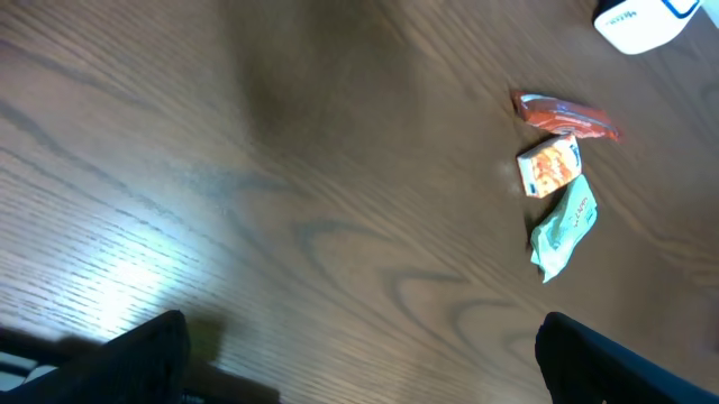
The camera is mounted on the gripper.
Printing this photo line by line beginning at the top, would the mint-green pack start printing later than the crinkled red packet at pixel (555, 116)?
yes
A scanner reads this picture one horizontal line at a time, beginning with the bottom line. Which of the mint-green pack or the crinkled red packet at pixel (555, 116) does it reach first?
the mint-green pack
